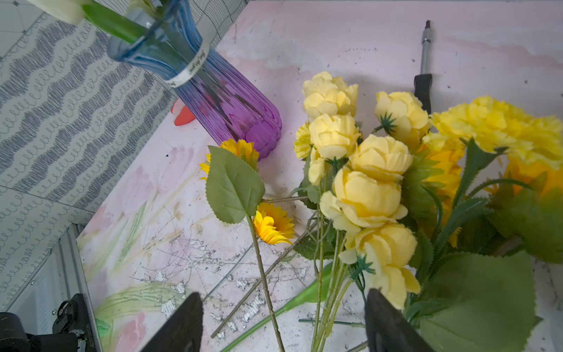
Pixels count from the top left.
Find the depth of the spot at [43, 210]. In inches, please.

~21.2 inches

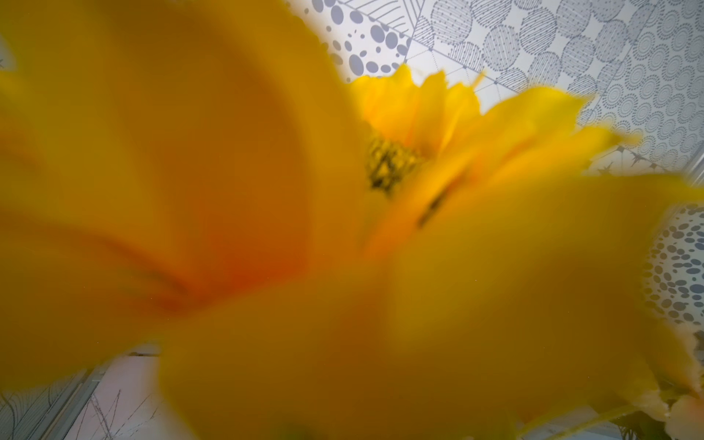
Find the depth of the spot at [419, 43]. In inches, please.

~14.7 inches

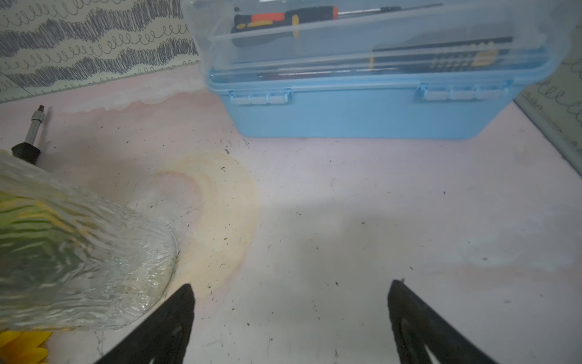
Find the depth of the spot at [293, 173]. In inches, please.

~8.2 inches

